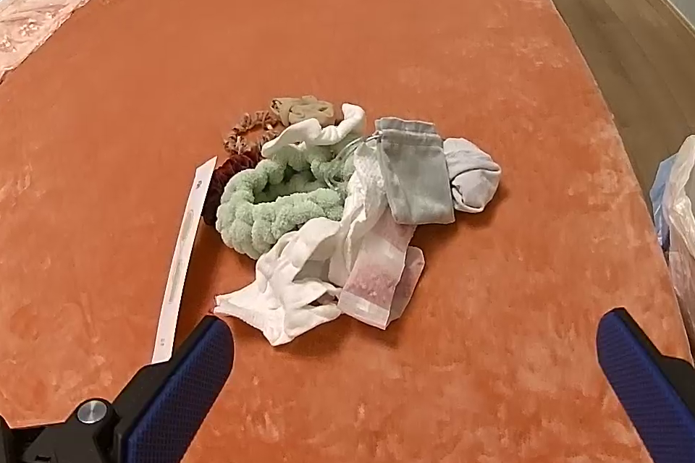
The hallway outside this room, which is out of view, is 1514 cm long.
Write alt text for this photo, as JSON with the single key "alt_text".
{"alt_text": "A small pile of soft accessories and fabric items on a plush covered surface, seen between two gripper fingers."}
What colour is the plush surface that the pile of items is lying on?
The plush surface is orange.
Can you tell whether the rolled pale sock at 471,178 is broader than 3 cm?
yes
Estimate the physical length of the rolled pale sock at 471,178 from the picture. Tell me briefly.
Around 6.8 cm long.
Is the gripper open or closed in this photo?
Open, holding nothing
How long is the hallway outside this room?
The hallway outside this room is 1514 cm long.
